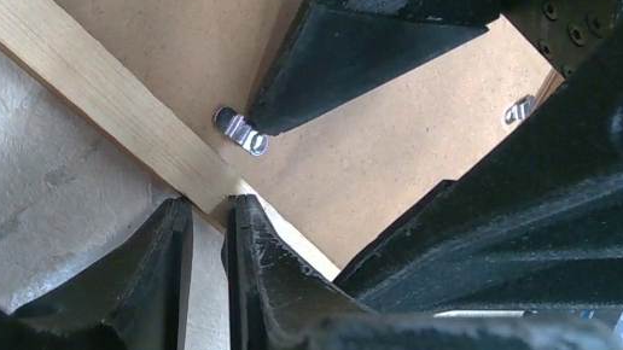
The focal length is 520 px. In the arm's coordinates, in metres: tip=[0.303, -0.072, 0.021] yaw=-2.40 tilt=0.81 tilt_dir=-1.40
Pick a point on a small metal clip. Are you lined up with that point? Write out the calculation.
Small metal clip: pixel (250, 139)
Spot straight below the gripper: (211, 208)
Gap right in the picture: about 0.016 m
Gap up in the picture: about 0.018 m
Picture right, in the arm's axes = (cos(yaw), sin(yaw)) = (cos(-2.40), sin(-2.40)) = (-0.737, -0.675)
Picture up, in the arm's axes = (-sin(yaw), cos(yaw)) = (0.675, -0.737)
Move = gap right * picture right + gap up * picture up = 0.016 * (-0.737, -0.675) + 0.018 * (0.675, -0.737) = (0.000, -0.024) m
New position = tip + move = (0.303, -0.072) + (0.000, -0.024) = (0.303, -0.096) m
Length of the move = sqrt(0.000^2 + (-0.024)^2) = 0.024 m
Lined up (within 0.02 m)? 0.024 >= 0.02, so no
